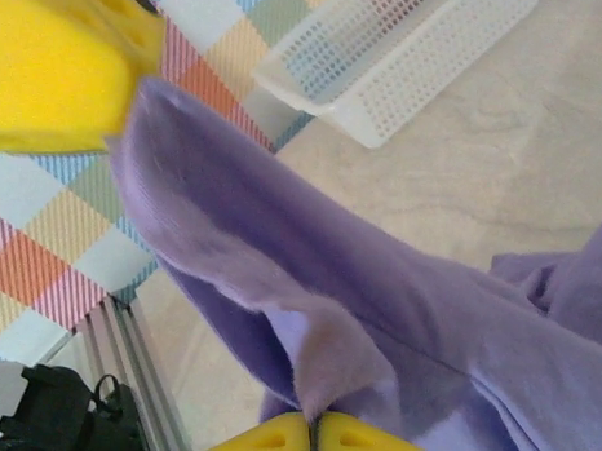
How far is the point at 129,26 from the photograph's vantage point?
11.0cm

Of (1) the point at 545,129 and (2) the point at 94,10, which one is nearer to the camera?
(2) the point at 94,10

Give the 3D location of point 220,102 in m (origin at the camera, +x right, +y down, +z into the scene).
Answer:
(-0.119, -0.181, 0.762)

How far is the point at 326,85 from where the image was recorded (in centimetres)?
77.7

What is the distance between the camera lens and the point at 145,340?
2.164 feet

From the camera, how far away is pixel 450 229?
48.2 cm

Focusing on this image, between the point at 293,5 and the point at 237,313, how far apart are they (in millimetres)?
734

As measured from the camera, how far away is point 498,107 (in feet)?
1.812

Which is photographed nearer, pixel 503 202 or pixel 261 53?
pixel 503 202

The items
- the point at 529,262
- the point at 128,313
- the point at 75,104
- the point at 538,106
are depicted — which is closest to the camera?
the point at 75,104

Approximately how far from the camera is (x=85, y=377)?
0.667 metres

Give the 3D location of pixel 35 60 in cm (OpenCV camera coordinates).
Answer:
(-4.8, -3.0, 9.2)

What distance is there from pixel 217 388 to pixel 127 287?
0.340 metres

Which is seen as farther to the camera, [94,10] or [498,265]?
[498,265]

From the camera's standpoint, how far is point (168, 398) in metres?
0.556

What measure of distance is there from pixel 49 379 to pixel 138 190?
0.437m

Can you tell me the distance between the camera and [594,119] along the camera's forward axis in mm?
467

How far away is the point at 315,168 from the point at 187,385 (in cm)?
31.8

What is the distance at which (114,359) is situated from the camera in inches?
25.89

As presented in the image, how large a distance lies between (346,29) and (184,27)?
0.235 metres

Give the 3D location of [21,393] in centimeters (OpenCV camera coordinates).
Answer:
(-24.4, 14.7, 43.5)

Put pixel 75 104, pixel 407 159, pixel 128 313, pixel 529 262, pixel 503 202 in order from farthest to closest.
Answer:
pixel 128 313 > pixel 407 159 > pixel 503 202 > pixel 529 262 > pixel 75 104

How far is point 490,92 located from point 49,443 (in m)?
0.569
